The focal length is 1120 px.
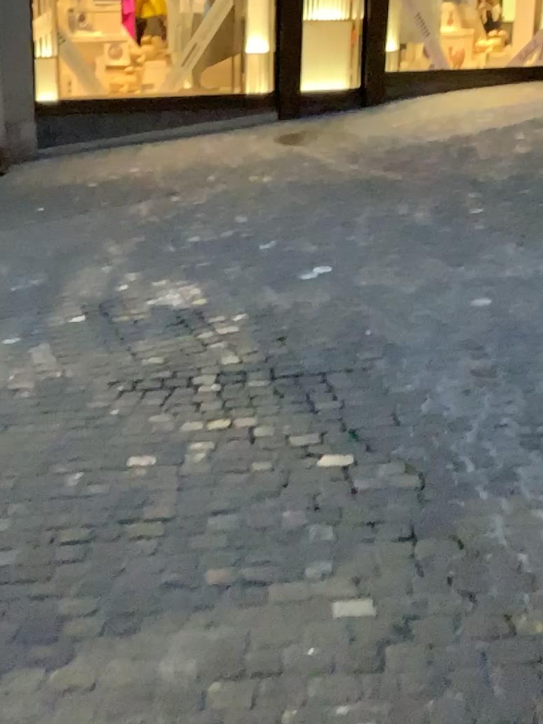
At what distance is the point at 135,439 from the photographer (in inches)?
148

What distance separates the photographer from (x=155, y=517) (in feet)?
10.3

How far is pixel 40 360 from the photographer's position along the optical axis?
4.74 metres

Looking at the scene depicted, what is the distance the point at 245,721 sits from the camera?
2.18 m

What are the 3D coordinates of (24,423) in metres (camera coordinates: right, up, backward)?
(-0.89, -0.22, -3.99)

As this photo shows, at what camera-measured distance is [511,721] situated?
2152mm

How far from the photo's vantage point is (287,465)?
3.44 meters

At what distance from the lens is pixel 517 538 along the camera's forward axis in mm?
2871

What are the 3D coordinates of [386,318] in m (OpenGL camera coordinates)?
(0.50, 0.19, -4.93)

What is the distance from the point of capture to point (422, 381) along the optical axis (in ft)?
13.5

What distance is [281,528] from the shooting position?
9.86 ft
